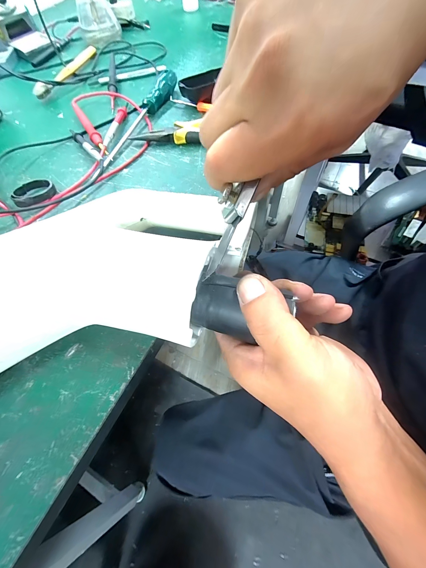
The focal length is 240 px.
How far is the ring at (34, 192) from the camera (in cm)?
27.1
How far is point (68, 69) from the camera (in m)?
0.408
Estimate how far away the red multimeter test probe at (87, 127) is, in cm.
32.8
